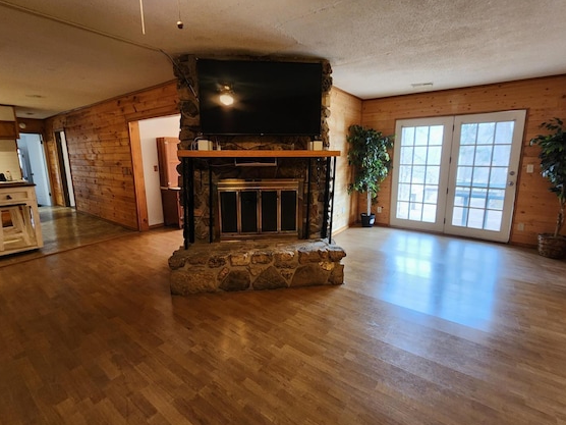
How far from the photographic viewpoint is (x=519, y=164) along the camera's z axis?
3698 mm

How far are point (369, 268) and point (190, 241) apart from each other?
6.69ft

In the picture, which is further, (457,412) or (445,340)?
(445,340)

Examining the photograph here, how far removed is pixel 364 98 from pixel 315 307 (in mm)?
3882

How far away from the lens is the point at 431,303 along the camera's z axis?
2.38 meters

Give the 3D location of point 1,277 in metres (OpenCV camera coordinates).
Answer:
(-3.08, 0.71, 3.01)

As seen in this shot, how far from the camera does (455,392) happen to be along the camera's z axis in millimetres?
1519

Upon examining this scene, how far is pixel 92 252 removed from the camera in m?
3.75

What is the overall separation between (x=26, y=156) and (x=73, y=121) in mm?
3553

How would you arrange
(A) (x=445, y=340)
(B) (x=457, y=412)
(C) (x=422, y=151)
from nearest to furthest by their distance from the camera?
1. (B) (x=457, y=412)
2. (A) (x=445, y=340)
3. (C) (x=422, y=151)

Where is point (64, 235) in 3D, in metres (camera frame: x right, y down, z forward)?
(-3.59, 0.37, 4.48)

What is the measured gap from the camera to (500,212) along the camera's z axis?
3.94 meters

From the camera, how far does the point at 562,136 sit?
120 inches

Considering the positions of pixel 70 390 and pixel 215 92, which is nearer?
pixel 70 390

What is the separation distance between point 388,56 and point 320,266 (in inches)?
90.6

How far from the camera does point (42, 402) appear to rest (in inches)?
59.6

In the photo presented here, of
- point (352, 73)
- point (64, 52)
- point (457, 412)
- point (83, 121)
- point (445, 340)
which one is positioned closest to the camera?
point (457, 412)

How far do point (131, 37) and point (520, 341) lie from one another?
3869 mm

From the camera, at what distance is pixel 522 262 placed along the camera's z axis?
3270 millimetres

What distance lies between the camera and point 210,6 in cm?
181

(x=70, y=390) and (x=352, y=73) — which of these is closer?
(x=70, y=390)

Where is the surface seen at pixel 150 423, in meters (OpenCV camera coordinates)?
(-0.66, 1.04, 1.38)

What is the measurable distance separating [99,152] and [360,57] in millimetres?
4985
